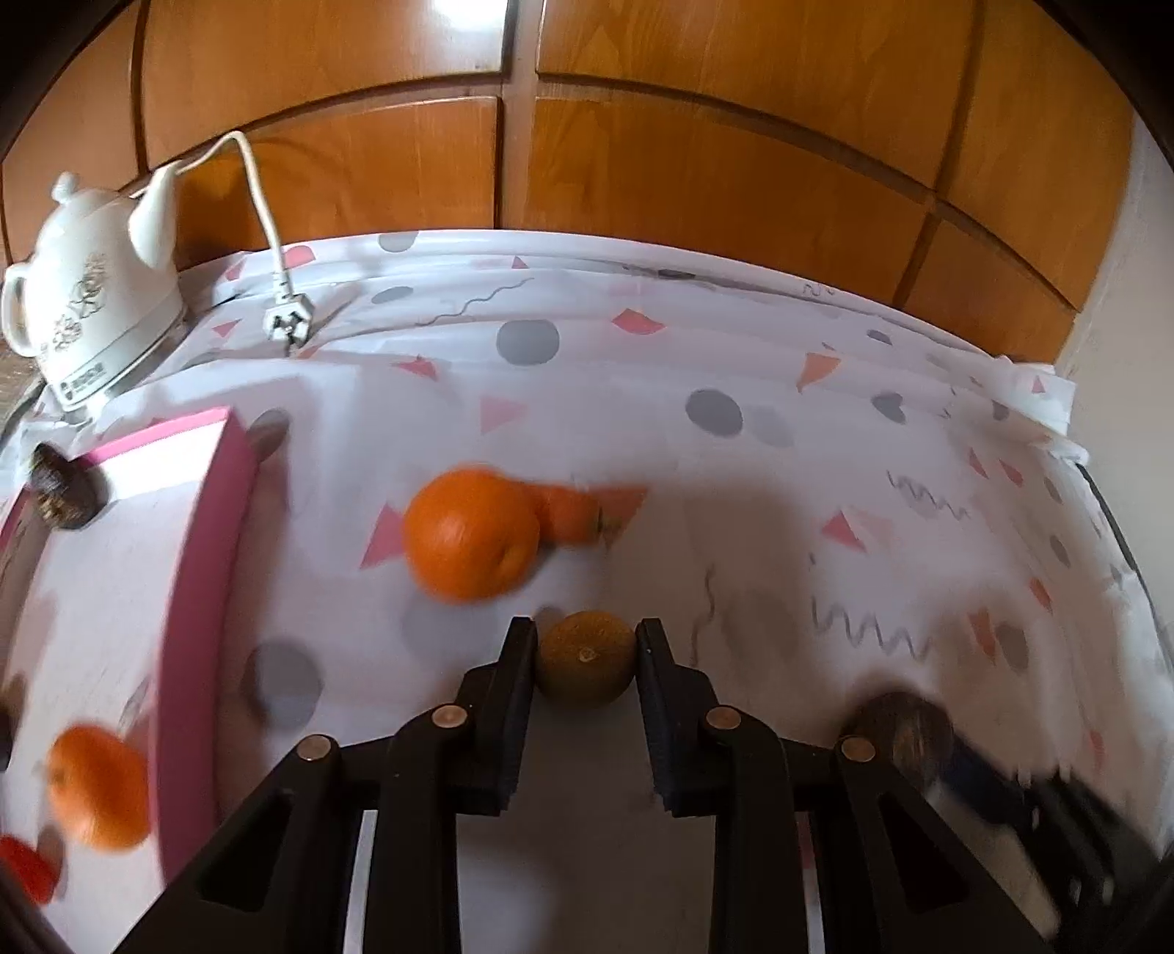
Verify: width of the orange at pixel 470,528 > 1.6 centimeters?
Yes.
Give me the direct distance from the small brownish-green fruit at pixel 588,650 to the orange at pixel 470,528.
4.3 centimeters.
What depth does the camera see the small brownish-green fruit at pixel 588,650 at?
10.6 centimeters.
